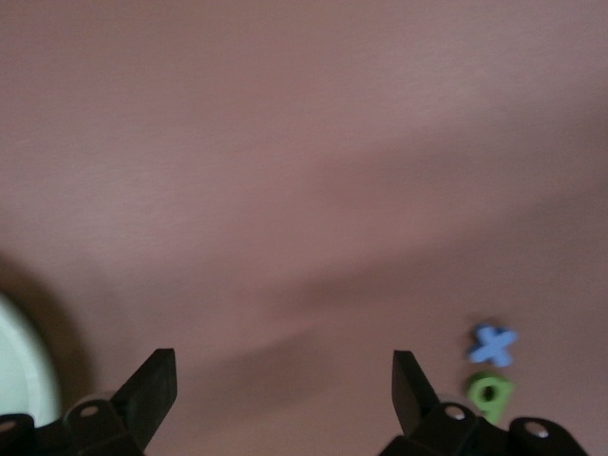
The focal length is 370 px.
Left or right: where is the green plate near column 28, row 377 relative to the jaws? left
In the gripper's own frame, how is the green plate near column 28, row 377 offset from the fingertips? Left: 15.1 centimeters, then down: 2.6 centimeters, then forward: 4.5 centimeters.
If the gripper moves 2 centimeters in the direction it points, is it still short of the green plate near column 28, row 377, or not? Yes.
